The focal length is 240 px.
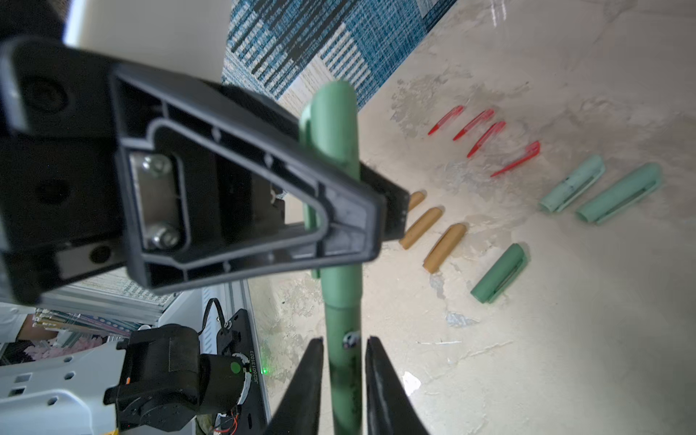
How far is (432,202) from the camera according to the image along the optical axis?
11.66 inches

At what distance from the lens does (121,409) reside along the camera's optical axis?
221 mm

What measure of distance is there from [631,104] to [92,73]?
365mm

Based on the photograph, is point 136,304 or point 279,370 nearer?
point 279,370

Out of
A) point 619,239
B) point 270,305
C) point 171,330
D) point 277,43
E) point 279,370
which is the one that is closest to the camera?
point 619,239

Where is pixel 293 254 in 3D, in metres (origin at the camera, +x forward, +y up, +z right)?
(0.071, -0.011, -0.015)

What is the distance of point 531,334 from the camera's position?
19.5 cm

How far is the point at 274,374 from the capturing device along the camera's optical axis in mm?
326

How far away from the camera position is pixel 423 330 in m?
0.243

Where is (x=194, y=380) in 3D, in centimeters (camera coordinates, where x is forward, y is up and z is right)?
(26.1, -16.5, -15.9)

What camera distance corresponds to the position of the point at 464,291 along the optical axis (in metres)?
0.236

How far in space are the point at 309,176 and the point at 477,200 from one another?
255mm

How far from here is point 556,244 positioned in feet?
0.685

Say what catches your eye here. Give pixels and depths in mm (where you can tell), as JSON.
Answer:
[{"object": "dark green cap", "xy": [331, 124], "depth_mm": 62}, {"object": "barrel", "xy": [341, 301]}]

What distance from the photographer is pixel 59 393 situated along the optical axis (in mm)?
211

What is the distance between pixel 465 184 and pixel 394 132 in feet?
0.501

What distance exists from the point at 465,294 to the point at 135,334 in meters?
0.348

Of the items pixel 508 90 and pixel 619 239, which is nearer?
pixel 619 239
